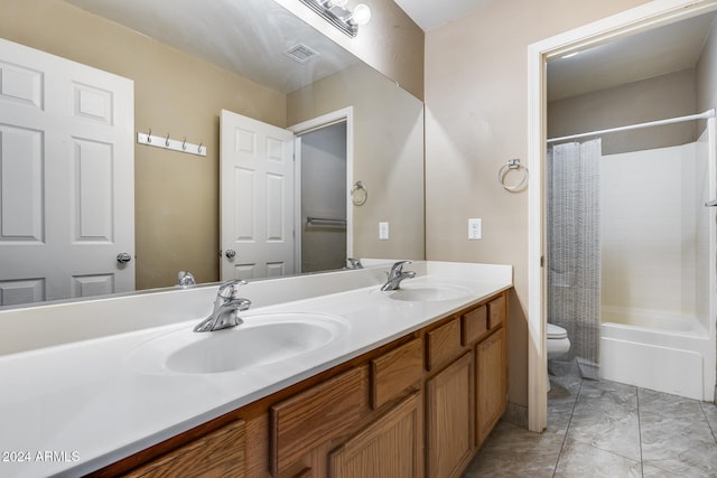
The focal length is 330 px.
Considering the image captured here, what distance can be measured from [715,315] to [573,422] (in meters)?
1.11

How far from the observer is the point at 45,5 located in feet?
2.48

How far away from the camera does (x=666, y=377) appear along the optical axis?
2.10 meters

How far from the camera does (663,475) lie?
139cm

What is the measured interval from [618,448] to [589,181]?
172cm

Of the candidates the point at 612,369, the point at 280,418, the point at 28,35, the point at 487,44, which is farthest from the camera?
the point at 612,369

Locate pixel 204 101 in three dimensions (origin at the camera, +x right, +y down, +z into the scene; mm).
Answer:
(-484, -433, 1043)

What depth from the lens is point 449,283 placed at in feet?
5.84

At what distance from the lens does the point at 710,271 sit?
2.04 meters

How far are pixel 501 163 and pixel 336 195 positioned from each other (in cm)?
94

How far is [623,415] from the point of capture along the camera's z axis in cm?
185

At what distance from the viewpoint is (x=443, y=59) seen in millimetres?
2062

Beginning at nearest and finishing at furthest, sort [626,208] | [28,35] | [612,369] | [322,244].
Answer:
1. [28,35]
2. [322,244]
3. [612,369]
4. [626,208]

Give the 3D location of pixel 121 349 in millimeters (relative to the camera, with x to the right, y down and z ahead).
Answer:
(-523, 245, 732)

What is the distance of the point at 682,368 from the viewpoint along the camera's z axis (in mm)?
2049

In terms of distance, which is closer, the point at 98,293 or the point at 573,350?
the point at 98,293

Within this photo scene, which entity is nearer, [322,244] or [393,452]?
[393,452]

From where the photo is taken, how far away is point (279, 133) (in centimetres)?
127

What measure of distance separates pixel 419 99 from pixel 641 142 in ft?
6.85

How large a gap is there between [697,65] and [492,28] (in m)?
1.92

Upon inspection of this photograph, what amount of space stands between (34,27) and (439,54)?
1.94 m

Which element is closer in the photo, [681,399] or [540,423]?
[540,423]

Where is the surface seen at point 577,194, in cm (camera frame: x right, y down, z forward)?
(163, -33, 247)
